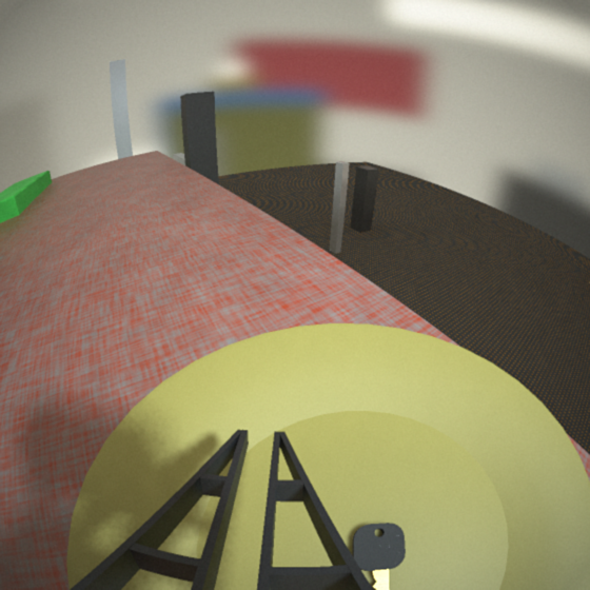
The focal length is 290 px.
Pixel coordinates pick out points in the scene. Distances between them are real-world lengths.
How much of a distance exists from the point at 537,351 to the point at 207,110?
210.3cm

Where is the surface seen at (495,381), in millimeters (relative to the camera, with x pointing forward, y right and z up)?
(132, 113, -49)

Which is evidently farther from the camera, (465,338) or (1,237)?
(465,338)

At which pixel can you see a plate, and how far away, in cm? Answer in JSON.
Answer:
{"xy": [362, 456], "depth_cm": 11.8}

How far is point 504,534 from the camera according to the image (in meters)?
0.074

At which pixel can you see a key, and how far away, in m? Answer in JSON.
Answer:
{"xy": [378, 551], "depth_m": 0.078}

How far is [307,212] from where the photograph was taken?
2699mm

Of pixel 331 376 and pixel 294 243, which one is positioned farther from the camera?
pixel 294 243

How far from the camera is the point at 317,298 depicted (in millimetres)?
223

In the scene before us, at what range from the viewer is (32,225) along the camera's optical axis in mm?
394

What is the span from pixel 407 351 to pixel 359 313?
5.9 cm

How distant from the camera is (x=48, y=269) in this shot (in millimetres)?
258

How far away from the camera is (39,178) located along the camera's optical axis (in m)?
0.649

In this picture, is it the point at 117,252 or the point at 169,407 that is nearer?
the point at 169,407

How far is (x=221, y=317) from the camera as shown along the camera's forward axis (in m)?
0.202

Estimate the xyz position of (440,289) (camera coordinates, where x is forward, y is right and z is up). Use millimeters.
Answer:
(1692, 925, 37)

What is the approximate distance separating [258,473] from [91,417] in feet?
0.331

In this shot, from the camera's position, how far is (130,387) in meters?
0.148

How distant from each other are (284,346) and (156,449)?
86mm
